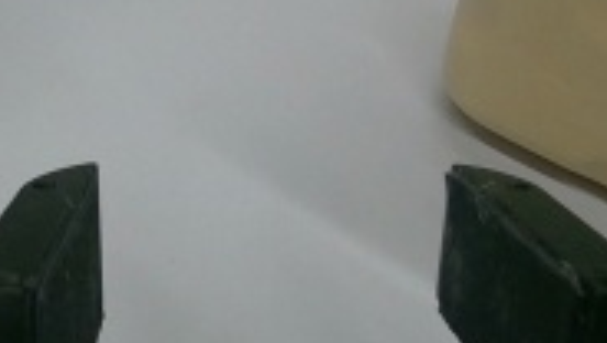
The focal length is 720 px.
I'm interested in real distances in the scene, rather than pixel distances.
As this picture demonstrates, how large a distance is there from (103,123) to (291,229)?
0.212ft

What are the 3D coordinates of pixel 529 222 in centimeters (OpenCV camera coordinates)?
(2.6, 0.6, 8.6)

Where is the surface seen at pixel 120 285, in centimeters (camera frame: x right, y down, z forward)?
(-4.4, 2.7, 16.7)

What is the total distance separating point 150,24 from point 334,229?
0.102m

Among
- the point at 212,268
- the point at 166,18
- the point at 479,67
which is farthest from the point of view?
the point at 166,18

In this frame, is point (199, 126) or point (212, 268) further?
point (199, 126)

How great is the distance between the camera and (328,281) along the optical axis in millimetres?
174

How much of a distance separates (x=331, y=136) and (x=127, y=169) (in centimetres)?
5.9

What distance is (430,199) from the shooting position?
0.644 feet

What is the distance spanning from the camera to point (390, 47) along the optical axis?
0.790 ft

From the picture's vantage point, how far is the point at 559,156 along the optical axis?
19.8 cm

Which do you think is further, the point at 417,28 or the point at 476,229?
the point at 417,28

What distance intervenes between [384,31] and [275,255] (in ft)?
0.334

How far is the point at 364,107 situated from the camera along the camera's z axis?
0.219 meters

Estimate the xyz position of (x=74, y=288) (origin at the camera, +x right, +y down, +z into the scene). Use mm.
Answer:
(-26, 14, 80)

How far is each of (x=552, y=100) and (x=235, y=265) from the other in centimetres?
8.9

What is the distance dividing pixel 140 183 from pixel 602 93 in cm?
11.6

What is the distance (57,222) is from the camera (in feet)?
0.261

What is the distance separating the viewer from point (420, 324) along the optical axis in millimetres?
169

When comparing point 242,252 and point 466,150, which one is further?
point 466,150

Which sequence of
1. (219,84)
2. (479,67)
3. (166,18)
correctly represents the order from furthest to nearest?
(166,18) → (219,84) → (479,67)

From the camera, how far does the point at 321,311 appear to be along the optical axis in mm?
168

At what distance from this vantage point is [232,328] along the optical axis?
0.534 ft
